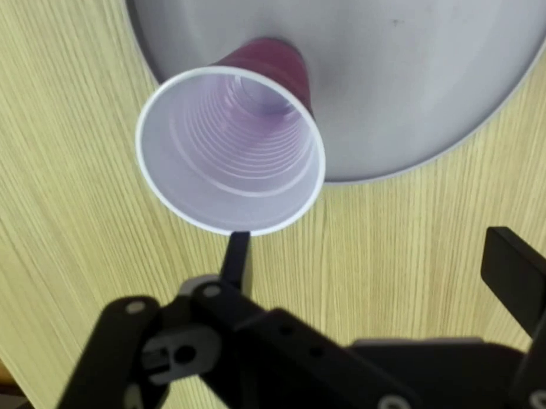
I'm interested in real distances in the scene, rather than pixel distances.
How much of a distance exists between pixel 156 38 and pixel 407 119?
18.1 cm

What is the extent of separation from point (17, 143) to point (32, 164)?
2.1cm

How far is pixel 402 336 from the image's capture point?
42.2 cm

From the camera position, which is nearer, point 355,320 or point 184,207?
point 184,207

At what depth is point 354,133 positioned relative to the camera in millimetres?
313

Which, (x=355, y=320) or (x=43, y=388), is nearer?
(x=355, y=320)

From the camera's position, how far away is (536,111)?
292 millimetres

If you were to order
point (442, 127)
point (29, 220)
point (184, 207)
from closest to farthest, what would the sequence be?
point (184, 207) → point (442, 127) → point (29, 220)

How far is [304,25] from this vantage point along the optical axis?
0.925ft

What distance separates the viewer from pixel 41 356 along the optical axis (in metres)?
0.524

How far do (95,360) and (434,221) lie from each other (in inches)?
12.19

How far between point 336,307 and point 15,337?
1.231 ft

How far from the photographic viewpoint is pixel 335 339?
0.441 m

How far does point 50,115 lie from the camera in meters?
0.349

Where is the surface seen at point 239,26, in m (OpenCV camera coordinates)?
(-0.022, -0.118, 0.288)

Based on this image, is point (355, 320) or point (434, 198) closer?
point (434, 198)

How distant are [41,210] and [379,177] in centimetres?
30.5

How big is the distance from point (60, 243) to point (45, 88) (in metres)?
0.156

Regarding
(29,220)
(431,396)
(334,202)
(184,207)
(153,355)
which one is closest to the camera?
(431,396)

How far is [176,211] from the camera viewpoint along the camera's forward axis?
8.86 inches

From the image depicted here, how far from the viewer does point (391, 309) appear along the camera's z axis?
40.8cm

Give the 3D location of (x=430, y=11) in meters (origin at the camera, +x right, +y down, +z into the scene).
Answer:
(0.098, -0.120, 0.266)

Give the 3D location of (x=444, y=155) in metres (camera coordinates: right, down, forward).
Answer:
(0.128, -0.036, 0.318)
